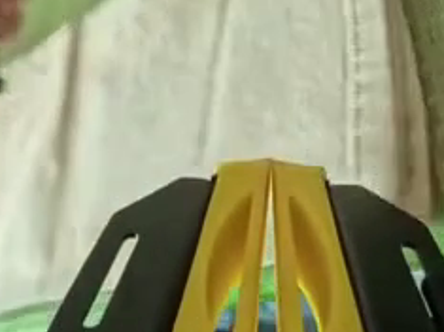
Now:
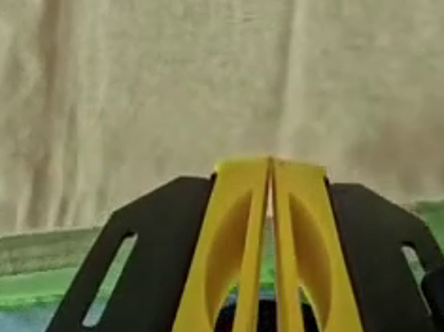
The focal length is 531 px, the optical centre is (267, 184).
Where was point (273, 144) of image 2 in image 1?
hidden
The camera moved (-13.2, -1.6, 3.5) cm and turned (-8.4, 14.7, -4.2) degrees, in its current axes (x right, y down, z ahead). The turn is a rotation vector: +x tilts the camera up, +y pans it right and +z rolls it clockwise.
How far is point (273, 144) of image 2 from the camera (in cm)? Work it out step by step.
Same point in image 1: hidden, so can't triangulate
Depth by eye ~ 26.9 cm
